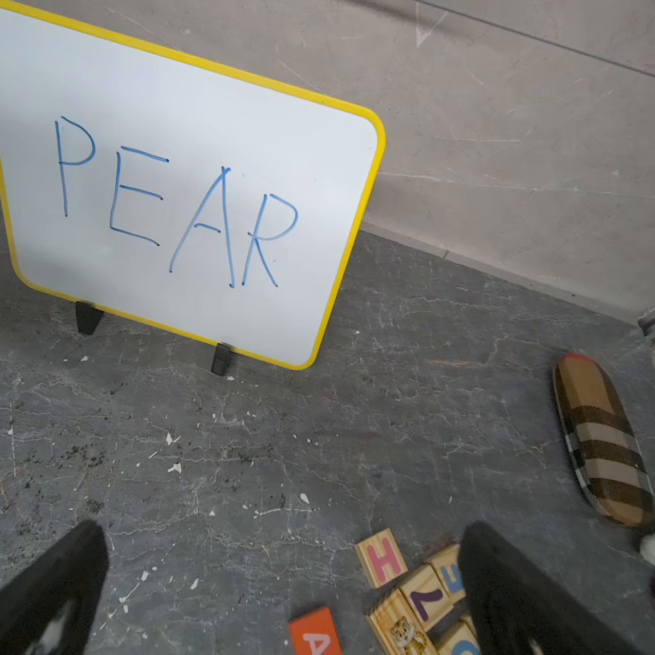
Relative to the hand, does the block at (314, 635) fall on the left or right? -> My answer: right.
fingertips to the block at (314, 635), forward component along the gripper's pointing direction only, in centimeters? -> About 7.6 cm, forward only.
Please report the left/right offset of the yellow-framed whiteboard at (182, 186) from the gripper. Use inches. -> Just about 3.4 in to the left.
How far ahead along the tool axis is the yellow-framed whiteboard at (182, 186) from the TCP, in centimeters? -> About 24.0 cm.
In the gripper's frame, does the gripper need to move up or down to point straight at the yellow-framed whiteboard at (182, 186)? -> Move the gripper up.
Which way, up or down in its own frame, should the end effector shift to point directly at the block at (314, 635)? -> It's down in the gripper's frame.
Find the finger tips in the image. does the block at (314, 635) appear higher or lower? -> In the image, the block at (314, 635) appears lower than the finger tips.
